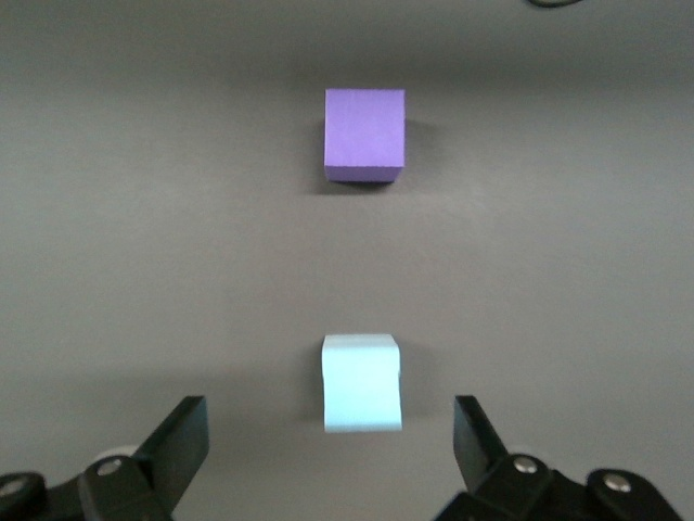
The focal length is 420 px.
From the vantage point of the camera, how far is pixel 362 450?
1.245ft

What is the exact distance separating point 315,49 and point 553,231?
275 mm

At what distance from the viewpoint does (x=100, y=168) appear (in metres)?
0.379

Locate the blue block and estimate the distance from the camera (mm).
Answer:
(361,383), 321 mm

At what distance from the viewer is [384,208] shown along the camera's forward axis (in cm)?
38.2

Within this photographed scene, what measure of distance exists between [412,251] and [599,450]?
0.824 ft

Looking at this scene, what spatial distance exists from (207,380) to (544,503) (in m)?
0.337

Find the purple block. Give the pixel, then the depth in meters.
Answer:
(364, 136), 0.325 meters

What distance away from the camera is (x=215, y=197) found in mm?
380

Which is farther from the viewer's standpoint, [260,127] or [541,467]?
[260,127]

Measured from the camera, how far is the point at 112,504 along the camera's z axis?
0.088 m

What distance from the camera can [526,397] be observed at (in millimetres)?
381

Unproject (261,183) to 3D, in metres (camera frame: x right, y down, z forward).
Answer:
(-0.080, -0.071, 0.380)

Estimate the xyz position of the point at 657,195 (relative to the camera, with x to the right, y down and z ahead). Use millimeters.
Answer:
(285, -61, 384)

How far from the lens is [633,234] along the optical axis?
0.383m

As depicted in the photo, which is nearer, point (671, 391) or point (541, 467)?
point (541, 467)

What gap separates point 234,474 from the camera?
1.240 feet

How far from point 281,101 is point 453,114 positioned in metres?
0.158
